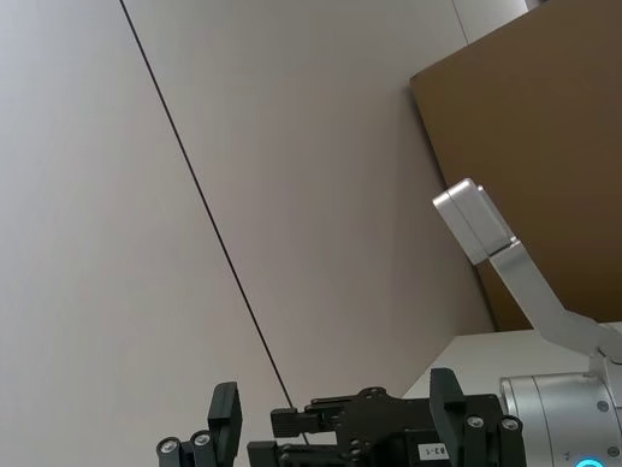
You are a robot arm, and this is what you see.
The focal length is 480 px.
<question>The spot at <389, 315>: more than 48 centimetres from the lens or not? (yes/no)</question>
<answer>Yes</answer>
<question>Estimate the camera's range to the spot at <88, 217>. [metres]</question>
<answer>0.479 metres</answer>
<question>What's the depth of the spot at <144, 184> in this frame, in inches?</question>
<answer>20.9 inches</answer>
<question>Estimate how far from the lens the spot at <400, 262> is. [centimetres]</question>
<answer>83.9 centimetres</answer>
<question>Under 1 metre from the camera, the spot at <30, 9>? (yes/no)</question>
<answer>Yes</answer>
